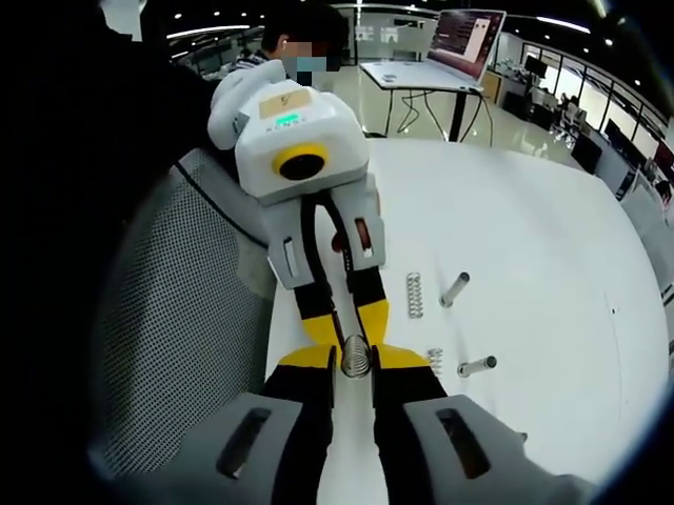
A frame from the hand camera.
which of the surface at (369,264) and the surface at (419,77) does the camera see from farther away -> I think the surface at (419,77).
which of the surface at (400,161) and the surface at (511,281) does the camera see from farther away -> I think the surface at (400,161).
which of the surface at (457,351) and the surface at (264,79) does the camera see from farther away -> I think the surface at (457,351).
